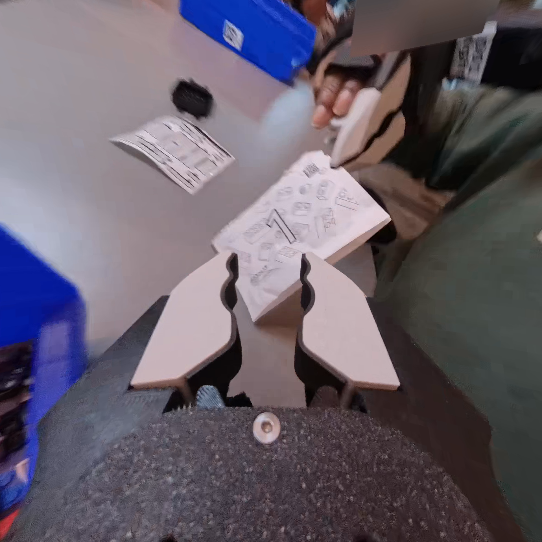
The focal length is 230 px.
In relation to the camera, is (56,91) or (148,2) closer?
(56,91)

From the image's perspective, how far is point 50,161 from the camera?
0.685 feet

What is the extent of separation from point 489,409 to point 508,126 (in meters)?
0.324

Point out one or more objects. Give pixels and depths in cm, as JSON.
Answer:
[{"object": "sticker sheet", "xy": [176, 152], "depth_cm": 27.6}, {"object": "blue bin", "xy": [29, 293], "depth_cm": 11.3}, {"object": "white paper parts bag", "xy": [299, 211], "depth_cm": 17.4}]

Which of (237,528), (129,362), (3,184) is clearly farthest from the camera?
(3,184)

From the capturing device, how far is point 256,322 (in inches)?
8.61

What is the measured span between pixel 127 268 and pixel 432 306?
0.291 metres

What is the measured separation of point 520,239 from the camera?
199 mm

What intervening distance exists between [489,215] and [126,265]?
13.90 inches

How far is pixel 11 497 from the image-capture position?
112 millimetres

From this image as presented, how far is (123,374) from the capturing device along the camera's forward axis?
6.2 cm

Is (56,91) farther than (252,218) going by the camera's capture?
Yes

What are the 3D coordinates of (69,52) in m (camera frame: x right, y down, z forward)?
(-0.257, -0.279, 0.289)

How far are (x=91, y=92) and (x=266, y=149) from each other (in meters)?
0.232

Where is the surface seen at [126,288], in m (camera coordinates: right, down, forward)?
(-0.117, 0.015, 0.184)

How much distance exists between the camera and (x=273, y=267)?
0.178 meters

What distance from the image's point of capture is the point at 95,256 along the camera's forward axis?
186 mm

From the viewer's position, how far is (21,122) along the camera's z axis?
0.706 ft
